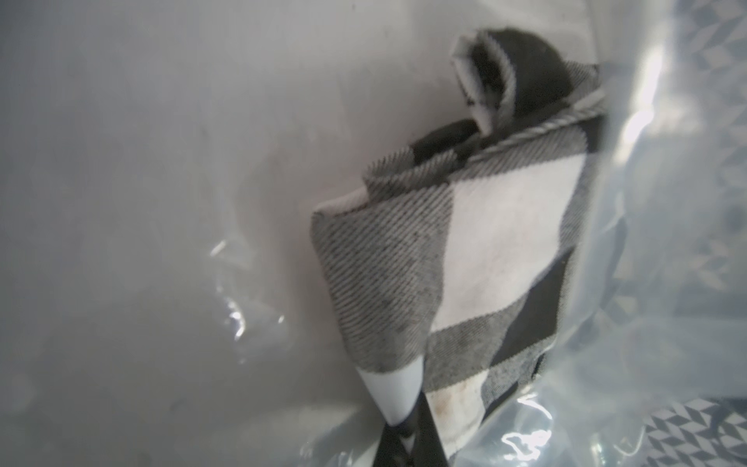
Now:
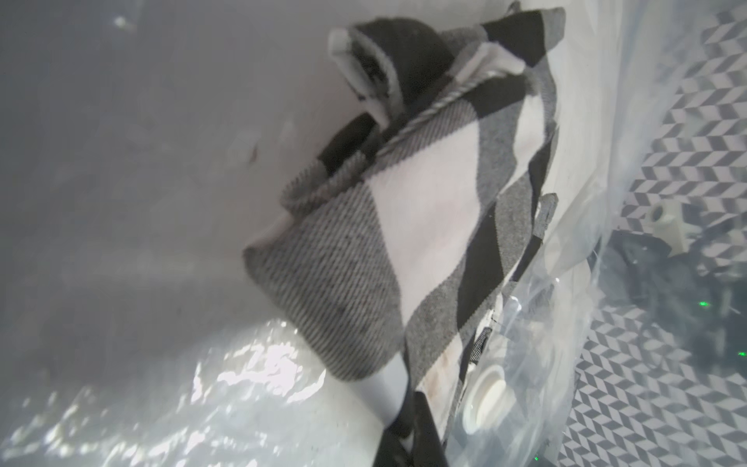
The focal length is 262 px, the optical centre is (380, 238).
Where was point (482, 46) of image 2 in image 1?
moved
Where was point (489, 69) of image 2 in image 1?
moved
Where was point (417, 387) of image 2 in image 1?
moved
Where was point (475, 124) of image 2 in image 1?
moved
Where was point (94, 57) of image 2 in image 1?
out of view
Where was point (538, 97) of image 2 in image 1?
moved
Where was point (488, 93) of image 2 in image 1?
moved
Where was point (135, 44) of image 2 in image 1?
out of view
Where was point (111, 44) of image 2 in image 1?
out of view
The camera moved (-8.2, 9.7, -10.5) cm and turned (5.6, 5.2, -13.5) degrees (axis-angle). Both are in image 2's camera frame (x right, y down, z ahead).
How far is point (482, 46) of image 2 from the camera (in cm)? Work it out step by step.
Match in image 1: it moved, so can't triangulate
Estimated depth ≈ 7.6 cm
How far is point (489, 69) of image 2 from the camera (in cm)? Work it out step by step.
Match in image 1: it moved, so can't triangulate
Estimated depth ≈ 7.5 cm
